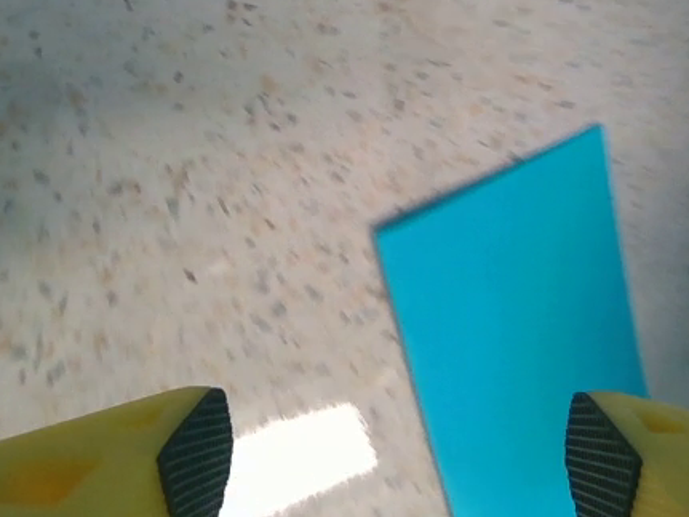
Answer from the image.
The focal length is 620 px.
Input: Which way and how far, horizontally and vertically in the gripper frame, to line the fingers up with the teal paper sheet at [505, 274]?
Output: right: 3.2 cm, down: 3.7 cm
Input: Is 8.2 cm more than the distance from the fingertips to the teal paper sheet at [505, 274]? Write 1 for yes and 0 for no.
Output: 0
